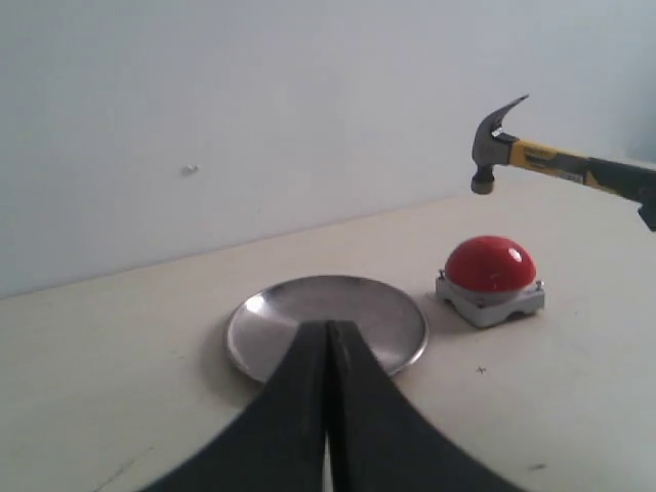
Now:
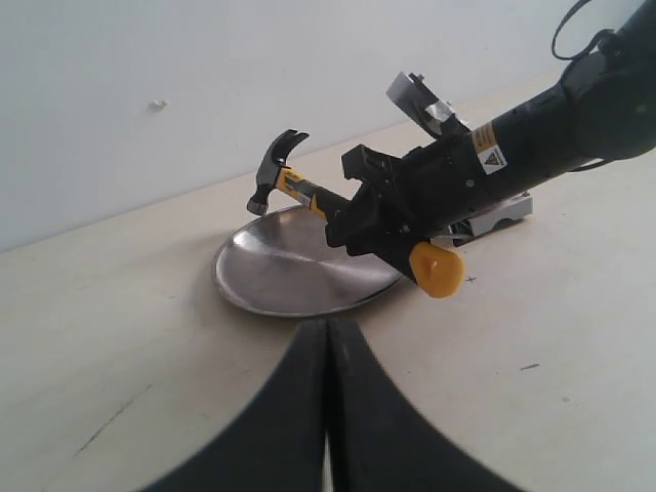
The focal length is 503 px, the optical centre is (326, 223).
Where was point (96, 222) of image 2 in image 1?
[115, 274]
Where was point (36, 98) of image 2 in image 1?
[79, 153]
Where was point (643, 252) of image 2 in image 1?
[653, 359]
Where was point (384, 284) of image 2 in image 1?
[394, 365]
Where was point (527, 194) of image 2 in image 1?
[540, 288]
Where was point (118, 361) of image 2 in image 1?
[122, 418]
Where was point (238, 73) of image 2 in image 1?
[269, 145]
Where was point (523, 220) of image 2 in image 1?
[535, 315]
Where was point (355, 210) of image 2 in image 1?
moved
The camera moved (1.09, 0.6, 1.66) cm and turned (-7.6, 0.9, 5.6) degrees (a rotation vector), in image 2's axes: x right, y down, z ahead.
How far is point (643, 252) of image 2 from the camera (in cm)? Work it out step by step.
Same point in image 1: (653, 359)
Lens distortion: small
Without the rotation = (653, 359) rotated by (7.6, -0.9, -5.6) degrees = (643, 258)
Shift in y = 258 - 252 = 6 px, too small to triangulate
Depth by eye ≈ 45.9 cm
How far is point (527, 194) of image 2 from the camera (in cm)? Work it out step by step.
Same point in image 1: (540, 288)
Lens distortion: small
Without the rotation = (540, 288) rotated by (7.6, -0.9, -5.6) degrees = (532, 200)
Shift in y = 200 - 194 = 6 px, too small to triangulate
Depth by eye ≈ 51.9 cm
